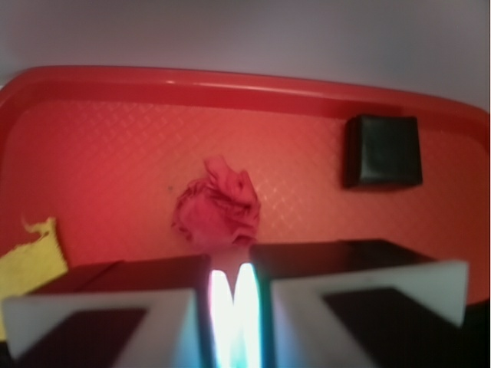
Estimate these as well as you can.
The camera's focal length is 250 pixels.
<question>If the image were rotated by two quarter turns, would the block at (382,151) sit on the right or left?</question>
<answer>left</answer>
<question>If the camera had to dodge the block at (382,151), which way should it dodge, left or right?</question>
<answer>left</answer>
